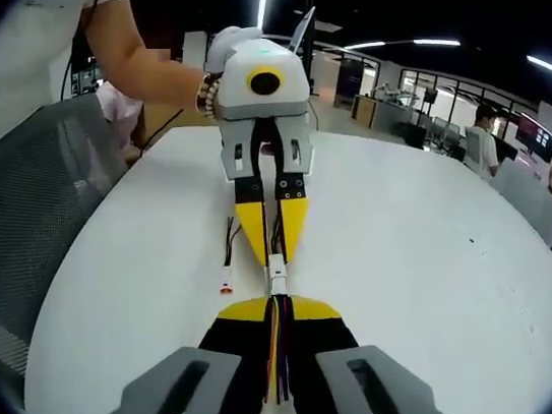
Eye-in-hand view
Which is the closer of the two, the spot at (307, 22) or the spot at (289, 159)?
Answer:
the spot at (289, 159)
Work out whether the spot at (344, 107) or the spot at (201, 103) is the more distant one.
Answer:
the spot at (344, 107)
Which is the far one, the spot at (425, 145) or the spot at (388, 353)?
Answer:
the spot at (425, 145)
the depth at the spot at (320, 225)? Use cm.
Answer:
~25.4 centimeters
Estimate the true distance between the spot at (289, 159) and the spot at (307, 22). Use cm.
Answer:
~53.5 centimeters
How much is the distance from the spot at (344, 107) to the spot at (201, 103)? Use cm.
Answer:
~603.4 centimeters
